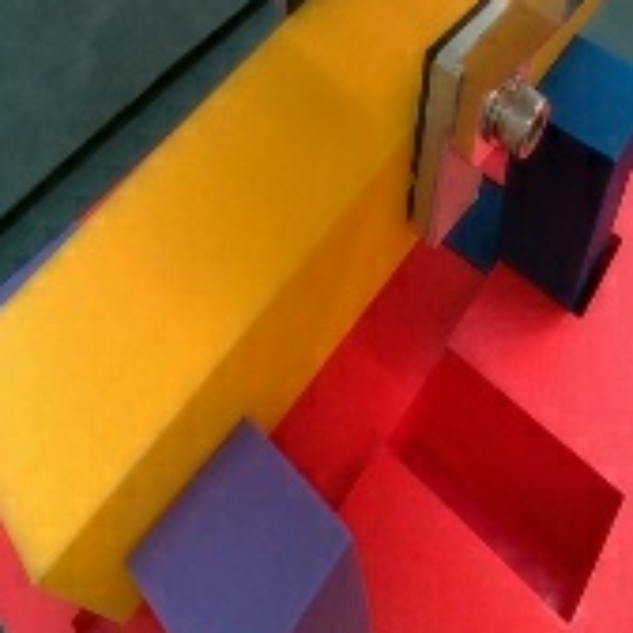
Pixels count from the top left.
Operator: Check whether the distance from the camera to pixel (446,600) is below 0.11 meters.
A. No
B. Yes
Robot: A. No
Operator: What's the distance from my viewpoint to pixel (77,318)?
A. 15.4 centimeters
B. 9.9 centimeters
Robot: B. 9.9 centimeters
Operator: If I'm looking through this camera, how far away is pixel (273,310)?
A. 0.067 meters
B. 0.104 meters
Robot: B. 0.104 meters
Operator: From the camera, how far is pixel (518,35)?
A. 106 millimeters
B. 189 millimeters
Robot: A. 106 millimeters
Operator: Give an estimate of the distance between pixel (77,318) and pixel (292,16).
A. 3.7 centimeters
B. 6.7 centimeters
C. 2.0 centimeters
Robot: B. 6.7 centimeters
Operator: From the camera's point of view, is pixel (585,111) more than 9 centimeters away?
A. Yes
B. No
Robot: A. Yes
